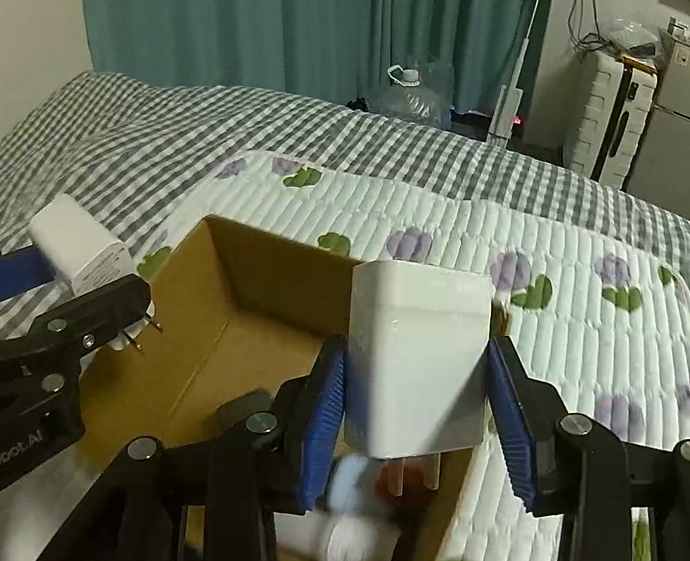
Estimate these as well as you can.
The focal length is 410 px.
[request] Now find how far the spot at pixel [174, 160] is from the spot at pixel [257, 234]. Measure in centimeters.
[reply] 24.9 centimeters
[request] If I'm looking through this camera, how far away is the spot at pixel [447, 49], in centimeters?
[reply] 187.1 centimeters
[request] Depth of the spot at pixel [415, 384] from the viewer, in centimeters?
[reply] 10.4 centimeters
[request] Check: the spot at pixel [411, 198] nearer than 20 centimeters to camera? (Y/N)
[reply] N
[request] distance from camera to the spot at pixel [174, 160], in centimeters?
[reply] 45.1 centimeters
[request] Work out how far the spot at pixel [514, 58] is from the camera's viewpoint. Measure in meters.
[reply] 1.726 meters
